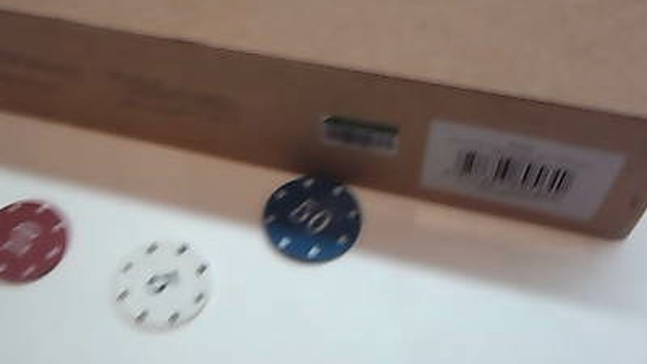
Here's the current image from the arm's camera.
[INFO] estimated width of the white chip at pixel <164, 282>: 3.5 centimeters
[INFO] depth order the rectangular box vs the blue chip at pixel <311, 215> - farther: the blue chip
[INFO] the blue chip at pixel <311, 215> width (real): 3.8 centimeters
